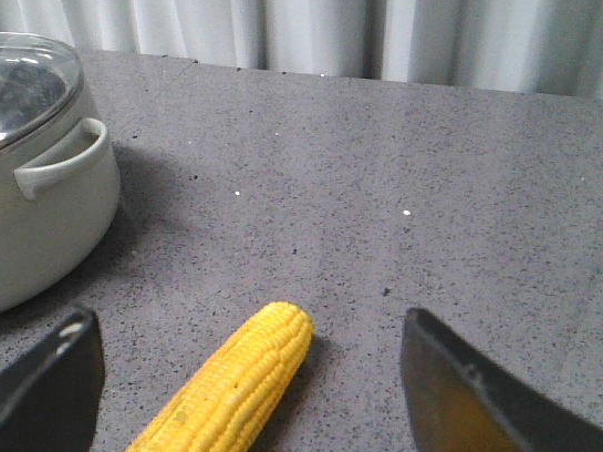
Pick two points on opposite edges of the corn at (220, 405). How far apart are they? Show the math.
Real size ≈ 4.6 cm
Edges: (190, 379), (255, 436)
Size in the image = √((255 − 190)² + (436 − 379)²) = 86 px
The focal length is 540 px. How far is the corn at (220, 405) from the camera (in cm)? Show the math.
Depth = focal length × real size ÷ size in the image = 540 × 4.6 ÷ 86 = 28.9 cm
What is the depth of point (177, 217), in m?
0.484
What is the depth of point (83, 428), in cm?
10.4
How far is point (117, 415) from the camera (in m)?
0.336
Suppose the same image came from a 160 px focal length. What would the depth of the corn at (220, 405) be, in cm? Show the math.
Depth = focal length × real size ÷ size in the image = 160 × 4.6 ÷ 86 = 8.6 cm
